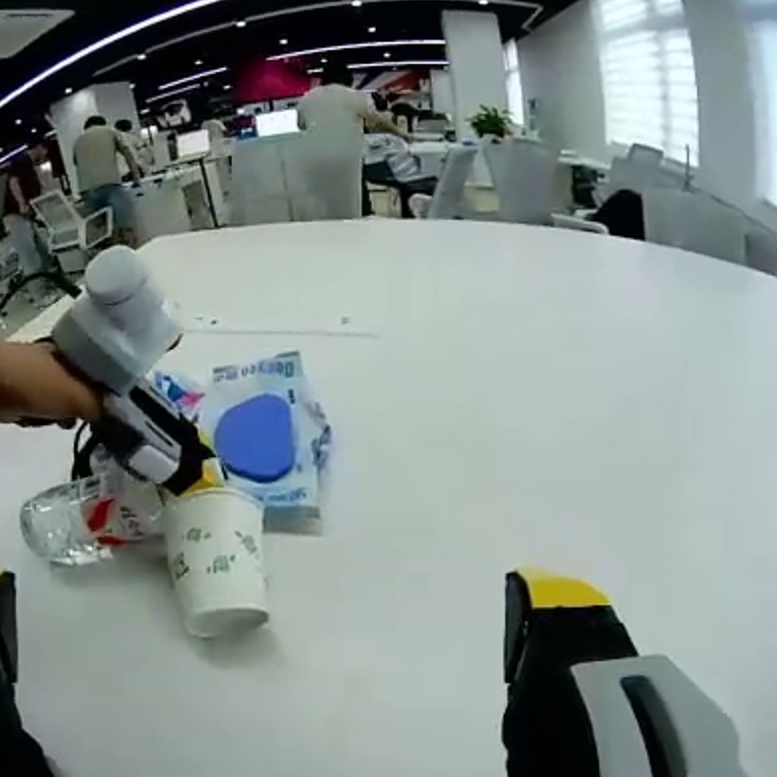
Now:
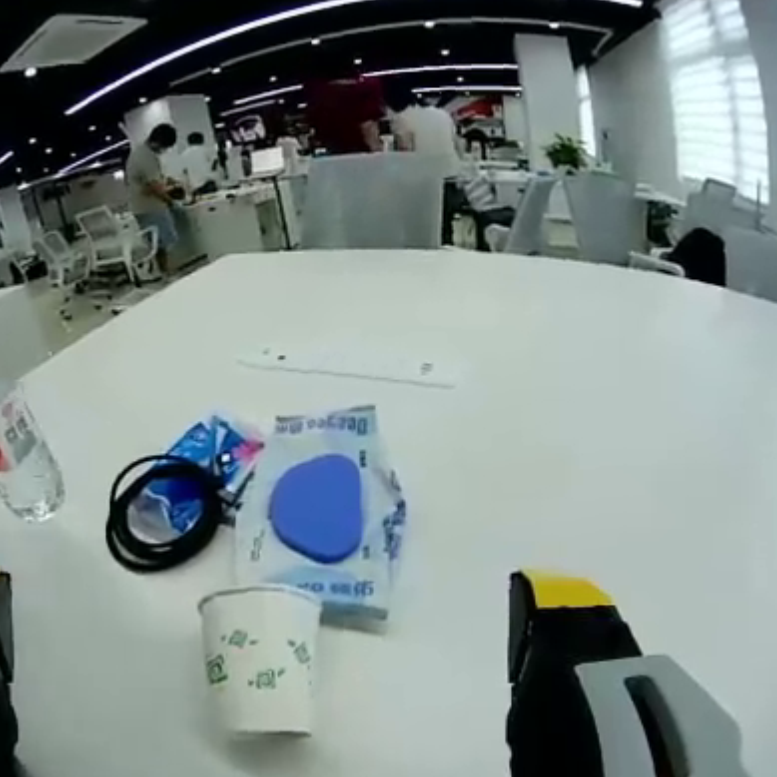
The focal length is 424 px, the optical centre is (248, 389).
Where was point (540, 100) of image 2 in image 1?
[467, 74]
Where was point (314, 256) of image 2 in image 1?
[239, 232]
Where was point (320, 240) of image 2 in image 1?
[245, 218]
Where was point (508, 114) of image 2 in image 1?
[435, 88]
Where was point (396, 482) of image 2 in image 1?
[321, 411]
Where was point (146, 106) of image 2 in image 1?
[72, 97]
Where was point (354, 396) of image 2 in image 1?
[281, 346]
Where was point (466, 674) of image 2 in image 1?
[400, 561]
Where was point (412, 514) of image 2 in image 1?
[337, 435]
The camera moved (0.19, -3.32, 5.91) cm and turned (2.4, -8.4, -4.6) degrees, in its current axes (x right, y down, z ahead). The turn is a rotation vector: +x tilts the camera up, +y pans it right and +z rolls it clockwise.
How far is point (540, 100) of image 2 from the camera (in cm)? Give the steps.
In image 1: (467, 74)
Lens distortion: too large to triangulate
Depth by eye ~ 345.5 cm
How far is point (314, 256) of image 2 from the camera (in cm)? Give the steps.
In image 1: (239, 232)
Lens distortion: too large to triangulate
Depth by eye ~ 107.6 cm
